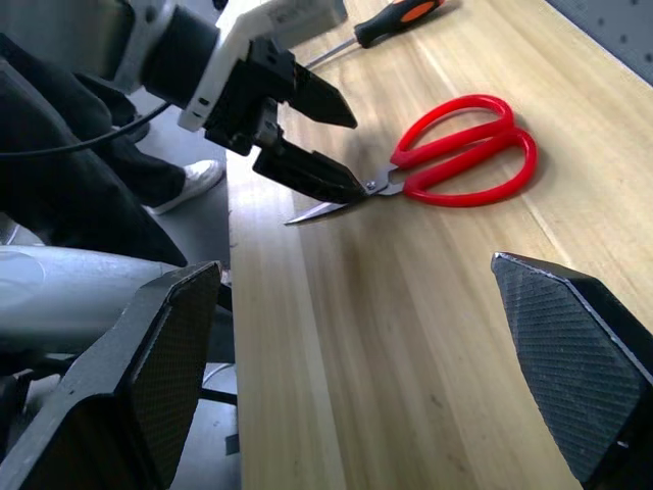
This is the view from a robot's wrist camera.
Before I go further, how long is the handle at (415, 186)?

0.070 m

If I'm looking through this camera, how far away is the screwdriver at (386, 22)?

0.365 m

Calculate the distance from the handle at (415, 186) to the screwdriver at (386, 22).

0.198 m

So how far away from us is the handle at (415, 186) in this picture?

0.256 m

